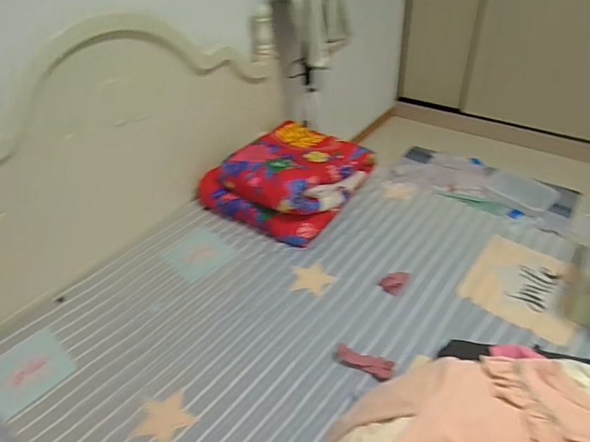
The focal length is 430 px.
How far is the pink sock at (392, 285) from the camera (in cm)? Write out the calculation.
Opposite edges: (402, 271), (387, 293)
Real size ~ 8.4 cm
Size in the image = sqrt((402 - 387)**2 + (293 - 271)**2) = 27 px
Depth = focal length * real size / size in the image = 430 * 8.4 / 27 = 133.8 cm
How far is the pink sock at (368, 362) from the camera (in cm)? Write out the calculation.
Opposite edges: (334, 350), (393, 374)
Real size ~ 17.1 cm
Size in the image = sqrt((393 - 334)**2 + (374 - 350)**2) = 64 px
Depth = focal length * real size / size in the image = 430 * 17.1 / 64 = 114.9 cm
